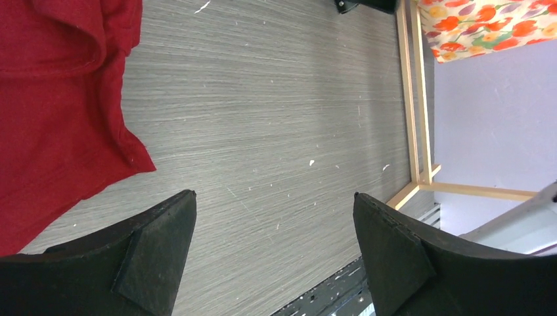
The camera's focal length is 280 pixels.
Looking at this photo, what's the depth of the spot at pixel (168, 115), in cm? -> About 27.0 cm.
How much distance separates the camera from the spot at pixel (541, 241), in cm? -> About 36.5 cm.
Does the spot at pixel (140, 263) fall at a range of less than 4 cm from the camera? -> No.
